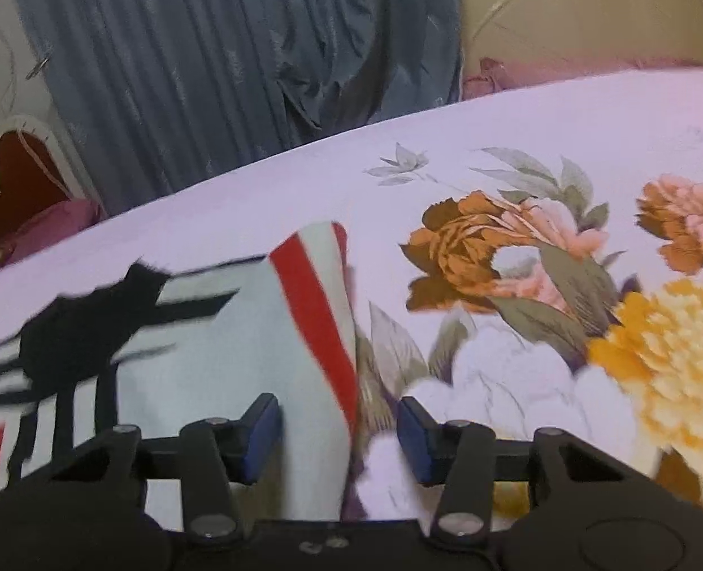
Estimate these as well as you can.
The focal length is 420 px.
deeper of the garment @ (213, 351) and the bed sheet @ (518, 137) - The bed sheet
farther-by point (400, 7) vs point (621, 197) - 0.821 m
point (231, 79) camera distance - 1.204 m
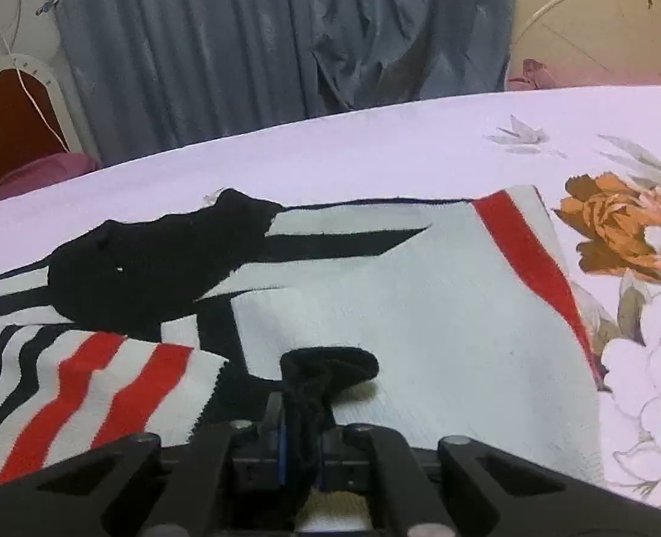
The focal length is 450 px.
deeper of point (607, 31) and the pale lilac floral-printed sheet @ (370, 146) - Point (607, 31)
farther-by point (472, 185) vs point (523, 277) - 0.094 m
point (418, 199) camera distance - 0.247 m
